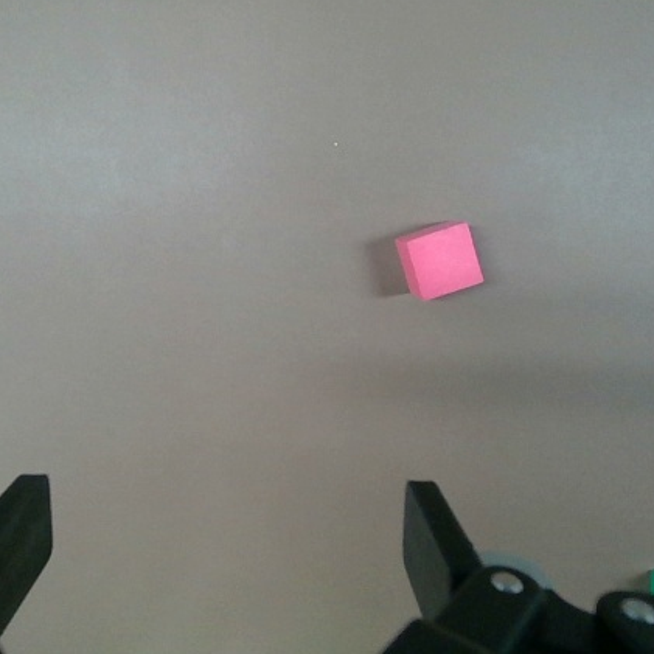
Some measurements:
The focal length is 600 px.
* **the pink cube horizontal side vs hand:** right
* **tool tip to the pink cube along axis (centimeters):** 40.7
